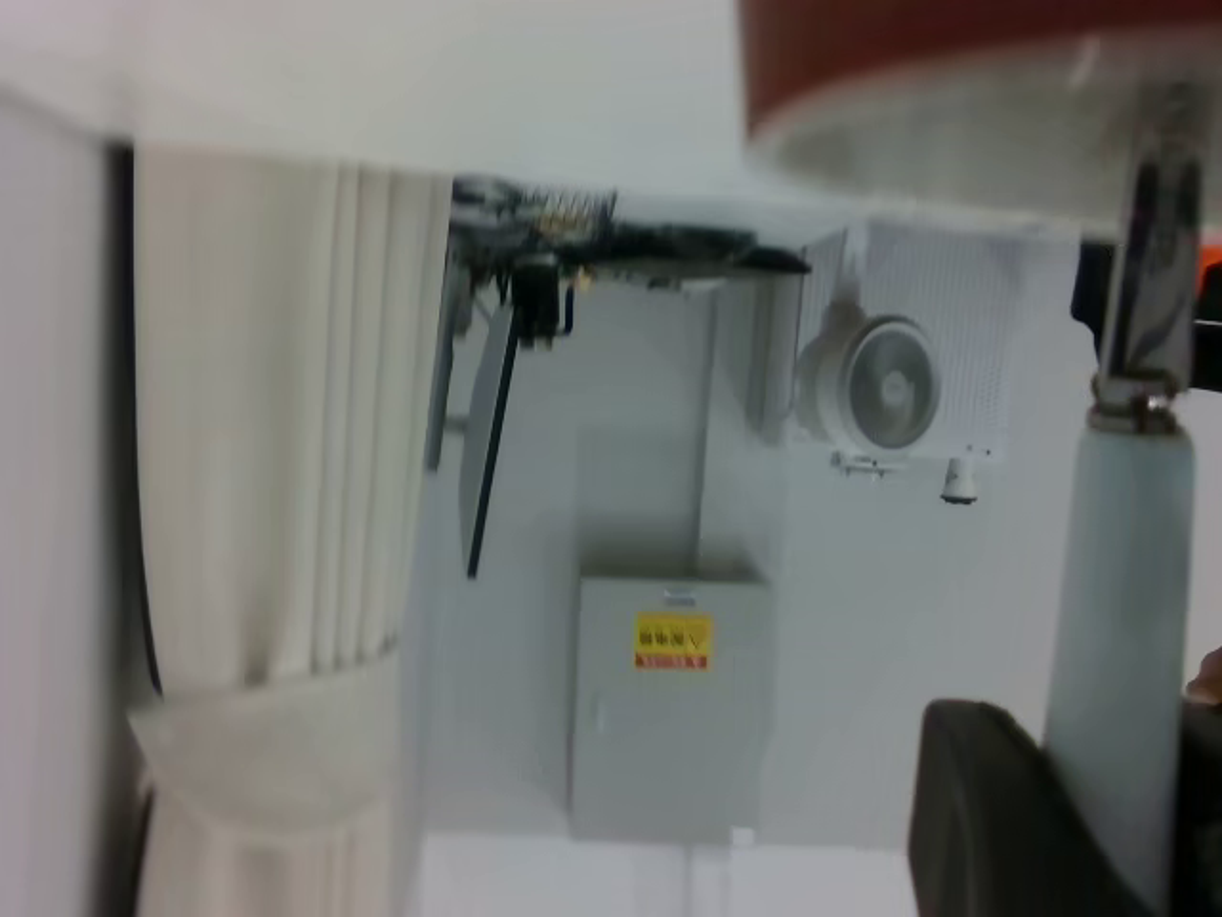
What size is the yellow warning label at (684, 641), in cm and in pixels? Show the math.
Actual size ≈ 13.8 cm
Edge pixels: (636, 639), (711, 643)
Apparent size = √((711 - 636)² + (643 - 639)²) = 75 px
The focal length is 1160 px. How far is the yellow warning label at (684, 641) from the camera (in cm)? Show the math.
Distance = focal length · actual size / apparent size = 1160 · 13.8 / 75 = 213.4 cm
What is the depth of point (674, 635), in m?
2.146
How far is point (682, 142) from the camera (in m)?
0.493
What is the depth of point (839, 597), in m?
2.169
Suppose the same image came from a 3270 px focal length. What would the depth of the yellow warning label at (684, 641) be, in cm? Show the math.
Distance = focal length · actual size / apparent size = 3270 · 13.8 / 75 = 601.7 cm
